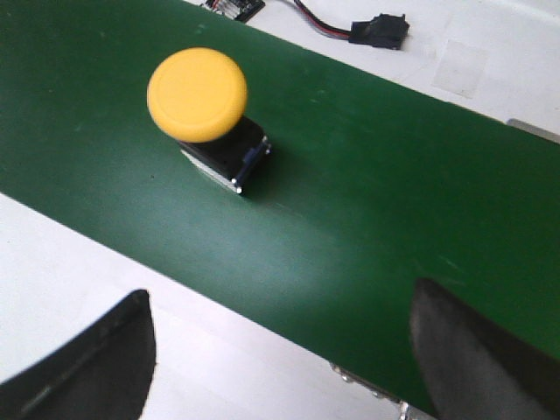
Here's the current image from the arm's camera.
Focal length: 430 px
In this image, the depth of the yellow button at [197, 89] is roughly 15.5 cm.
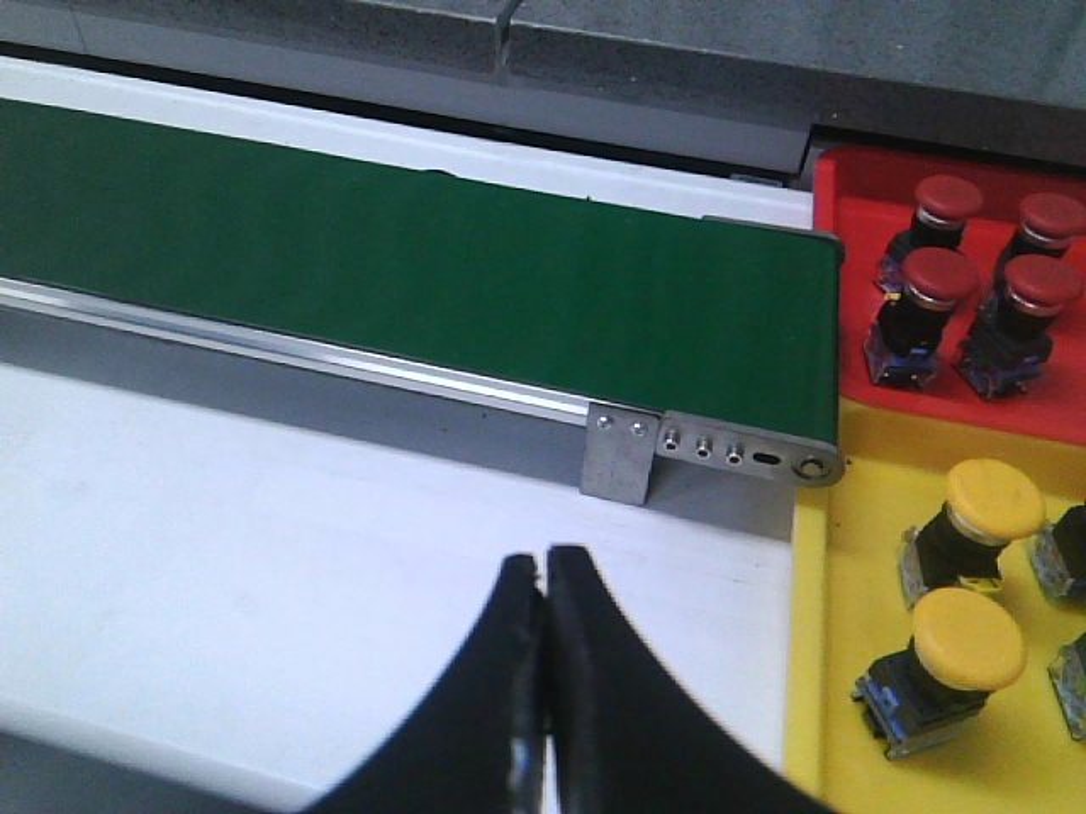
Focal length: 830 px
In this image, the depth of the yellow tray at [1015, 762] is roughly 34.0 cm.
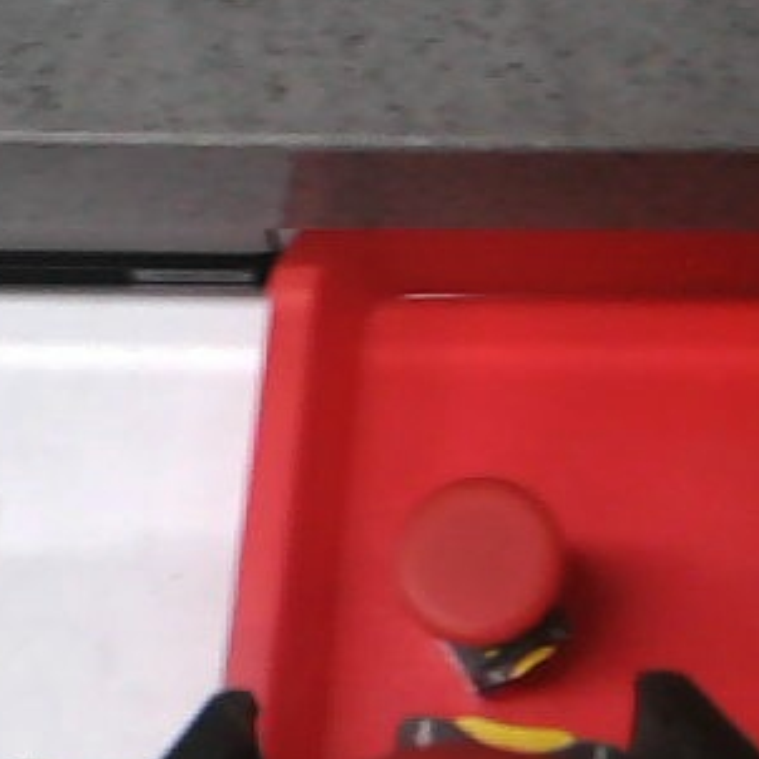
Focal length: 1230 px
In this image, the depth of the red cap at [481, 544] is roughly 27.2 cm.
